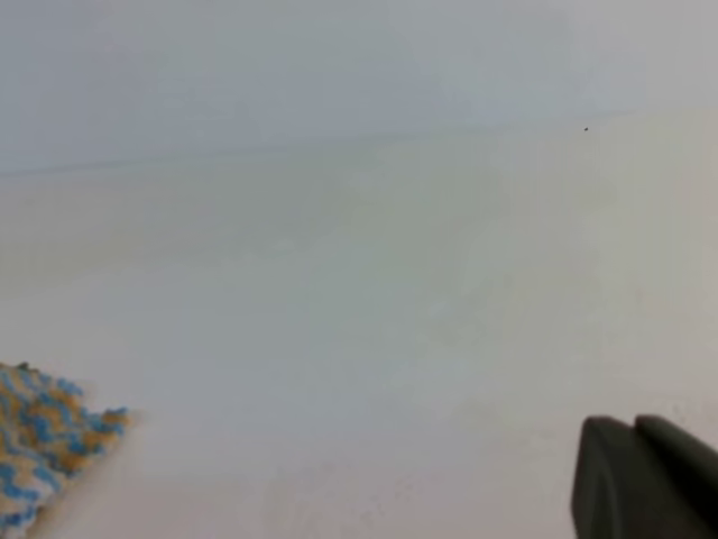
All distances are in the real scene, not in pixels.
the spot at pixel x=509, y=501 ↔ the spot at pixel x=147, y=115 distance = 44.9 cm
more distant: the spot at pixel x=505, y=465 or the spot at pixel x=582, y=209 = the spot at pixel x=582, y=209
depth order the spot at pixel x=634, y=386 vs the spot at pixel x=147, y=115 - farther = the spot at pixel x=147, y=115
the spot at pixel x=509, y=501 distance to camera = 25.7 cm
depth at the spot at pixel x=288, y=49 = 49.3 cm
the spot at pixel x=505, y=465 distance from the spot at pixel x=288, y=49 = 38.6 cm
